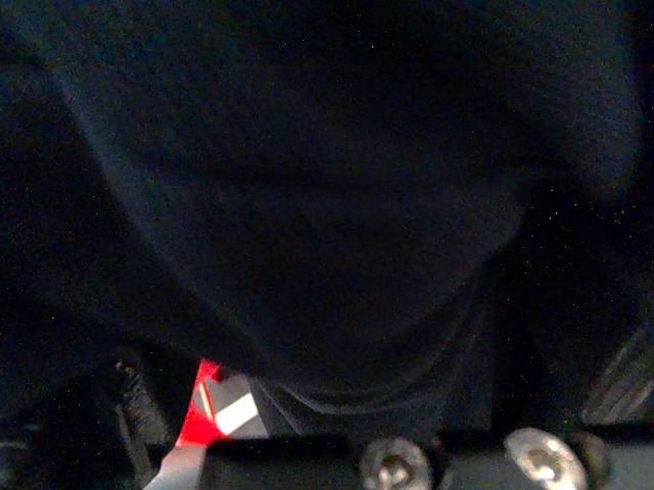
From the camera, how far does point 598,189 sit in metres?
0.052

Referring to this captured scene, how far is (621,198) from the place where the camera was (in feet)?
0.168

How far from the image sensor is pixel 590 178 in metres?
0.052

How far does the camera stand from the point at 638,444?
0.056m

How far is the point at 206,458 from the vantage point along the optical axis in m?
0.056

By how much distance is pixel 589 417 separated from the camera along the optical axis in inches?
2.58

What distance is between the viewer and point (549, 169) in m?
0.056

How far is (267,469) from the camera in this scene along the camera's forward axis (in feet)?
0.183

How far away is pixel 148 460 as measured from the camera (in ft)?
0.222
